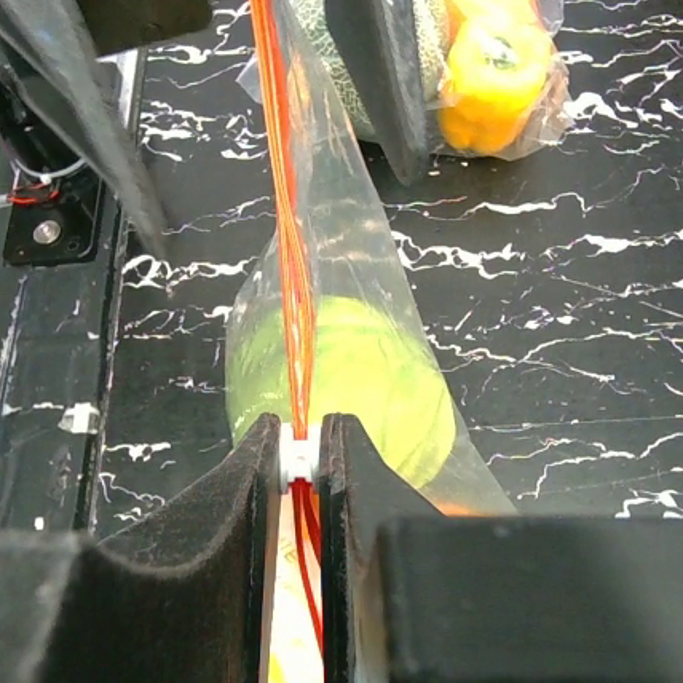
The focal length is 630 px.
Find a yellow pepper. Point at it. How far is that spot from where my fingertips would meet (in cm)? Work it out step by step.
Where the fingertips would meet: pixel (306, 424), depth ≈ 14.9 cm
Yellow pepper: pixel (497, 59), depth ≈ 39.5 cm
Forward = object depth − fingertip depth = 39.5 − 14.9 = 24.6 cm
Right of the fingertips ≈ 10.7 cm
Down from the fingertips ≈ -20.3 cm
Distance = √(forward² + right² + down²) = √(24.6² + 10.7² + (-20.3)²) = 33.6 cm
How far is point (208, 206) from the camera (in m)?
0.471
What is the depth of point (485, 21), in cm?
40.9
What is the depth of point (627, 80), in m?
0.488
